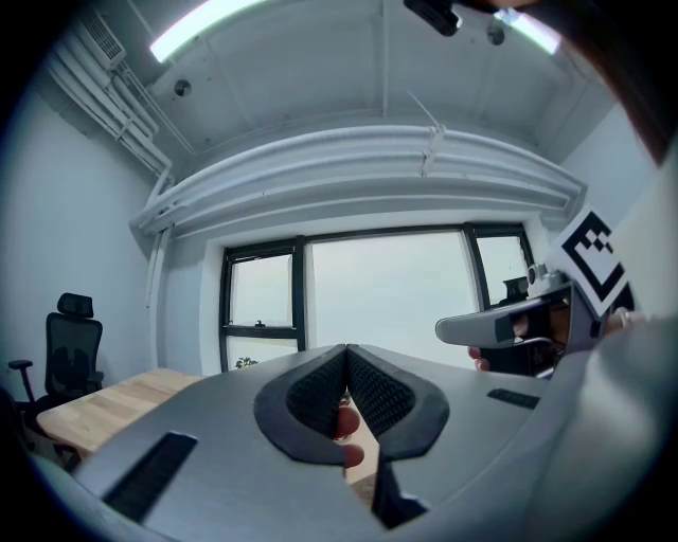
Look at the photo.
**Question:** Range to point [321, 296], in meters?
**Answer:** about 1.42 metres

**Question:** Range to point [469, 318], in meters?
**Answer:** about 0.10 metres

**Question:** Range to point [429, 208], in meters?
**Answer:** about 1.16 metres

